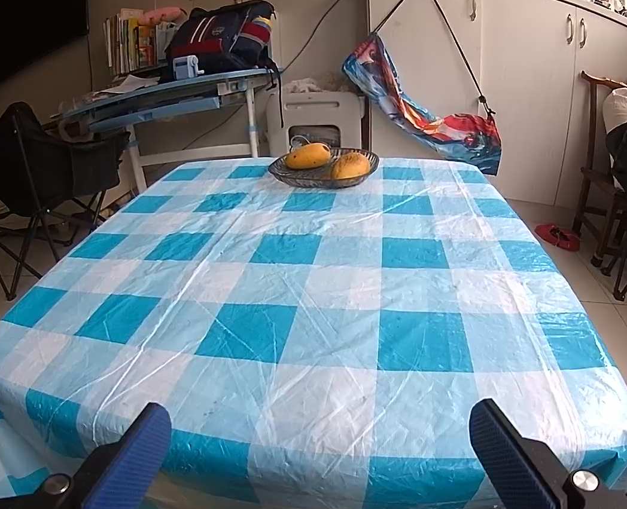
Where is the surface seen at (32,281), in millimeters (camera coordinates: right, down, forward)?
(-1105, 64, 1137)

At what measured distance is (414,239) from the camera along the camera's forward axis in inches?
12.66

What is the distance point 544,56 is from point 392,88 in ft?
1.991

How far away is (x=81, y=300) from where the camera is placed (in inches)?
10.45

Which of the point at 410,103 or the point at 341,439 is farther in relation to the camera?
the point at 410,103

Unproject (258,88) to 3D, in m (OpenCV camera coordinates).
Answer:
(-0.214, -0.663, 1.339)

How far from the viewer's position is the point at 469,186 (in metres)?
0.439

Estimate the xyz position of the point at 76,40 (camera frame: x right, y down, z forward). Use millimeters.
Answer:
(-1228, -1183, 1394)

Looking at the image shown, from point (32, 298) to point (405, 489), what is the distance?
1.127ft

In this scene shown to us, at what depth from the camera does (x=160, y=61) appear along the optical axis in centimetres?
135.0

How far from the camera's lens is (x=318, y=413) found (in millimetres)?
165

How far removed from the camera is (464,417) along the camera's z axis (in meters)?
0.153

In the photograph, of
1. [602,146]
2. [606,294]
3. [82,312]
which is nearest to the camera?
[82,312]

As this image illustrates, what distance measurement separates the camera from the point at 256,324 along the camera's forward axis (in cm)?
23.0

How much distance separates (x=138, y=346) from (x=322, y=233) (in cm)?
19.3

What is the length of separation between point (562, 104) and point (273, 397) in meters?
1.468

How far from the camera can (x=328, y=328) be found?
0.223m

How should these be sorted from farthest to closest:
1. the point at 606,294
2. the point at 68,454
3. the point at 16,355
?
1. the point at 606,294
2. the point at 16,355
3. the point at 68,454

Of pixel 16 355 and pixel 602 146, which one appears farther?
pixel 602 146

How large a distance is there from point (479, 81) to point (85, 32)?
1.811 meters

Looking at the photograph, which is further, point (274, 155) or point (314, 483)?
point (274, 155)

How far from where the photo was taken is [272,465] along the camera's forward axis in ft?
0.469

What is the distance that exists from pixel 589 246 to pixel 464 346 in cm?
141.5
